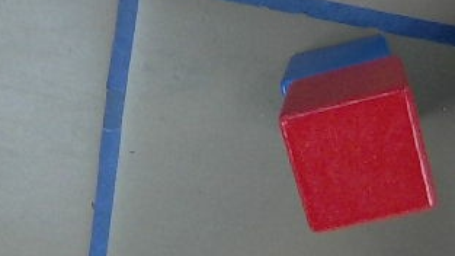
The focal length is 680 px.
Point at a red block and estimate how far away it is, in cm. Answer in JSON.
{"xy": [348, 121], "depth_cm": 24.2}
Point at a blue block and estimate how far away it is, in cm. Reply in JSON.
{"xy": [332, 58], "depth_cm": 30.6}
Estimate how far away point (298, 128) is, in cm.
24.4
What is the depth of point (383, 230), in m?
0.358
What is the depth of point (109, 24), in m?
0.339
